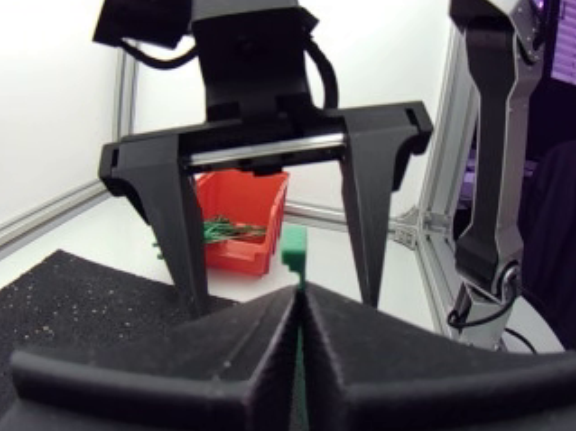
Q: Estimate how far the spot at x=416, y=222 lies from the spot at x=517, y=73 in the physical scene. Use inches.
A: About 20.4 inches
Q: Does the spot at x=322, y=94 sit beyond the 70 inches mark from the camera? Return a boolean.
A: False
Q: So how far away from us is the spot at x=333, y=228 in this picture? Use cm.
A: About 86.7 centimetres
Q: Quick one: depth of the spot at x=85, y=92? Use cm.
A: About 75.6 centimetres
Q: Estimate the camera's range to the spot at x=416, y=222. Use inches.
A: About 33.3 inches
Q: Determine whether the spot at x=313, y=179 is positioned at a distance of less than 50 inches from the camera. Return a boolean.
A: True
